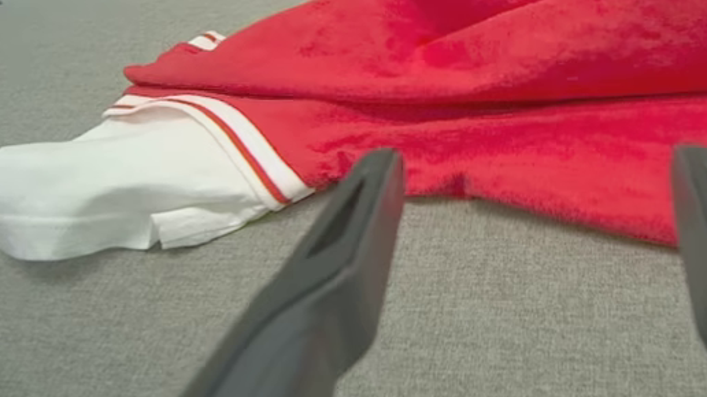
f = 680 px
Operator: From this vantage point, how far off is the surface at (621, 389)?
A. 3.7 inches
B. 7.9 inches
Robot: B
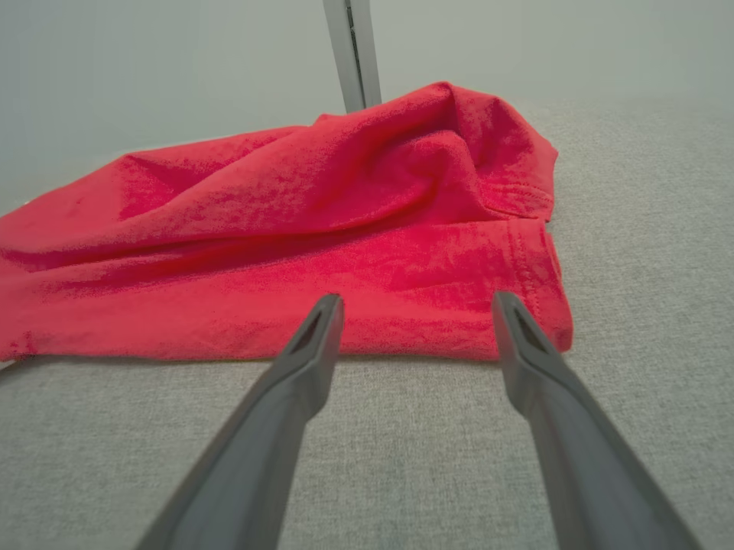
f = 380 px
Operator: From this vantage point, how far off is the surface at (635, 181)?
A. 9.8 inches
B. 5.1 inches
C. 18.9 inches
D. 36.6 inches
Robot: A
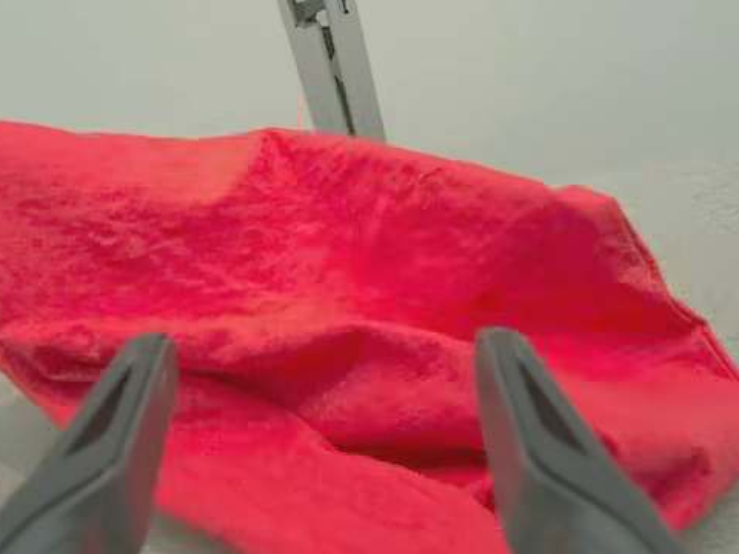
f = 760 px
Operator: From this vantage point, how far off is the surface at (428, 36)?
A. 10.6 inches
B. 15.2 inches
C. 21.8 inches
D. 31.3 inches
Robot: D
